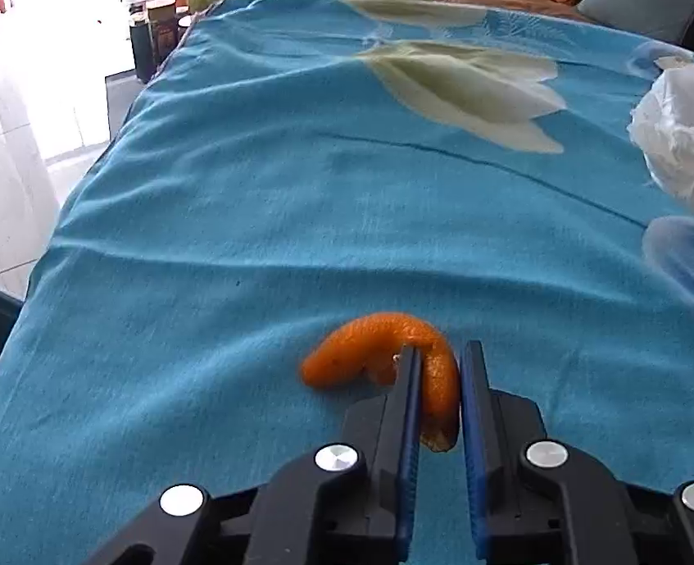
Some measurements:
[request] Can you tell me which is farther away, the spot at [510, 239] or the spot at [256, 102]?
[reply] The spot at [256, 102]
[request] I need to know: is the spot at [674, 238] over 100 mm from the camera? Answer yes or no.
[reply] Yes
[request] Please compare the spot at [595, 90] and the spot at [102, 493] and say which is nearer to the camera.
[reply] The spot at [102, 493]
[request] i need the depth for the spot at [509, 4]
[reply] Approximately 1364 mm
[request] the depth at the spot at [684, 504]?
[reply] Approximately 61 mm
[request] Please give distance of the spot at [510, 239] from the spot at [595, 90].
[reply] Approximately 193 mm
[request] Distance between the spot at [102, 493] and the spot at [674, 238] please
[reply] Approximately 266 mm
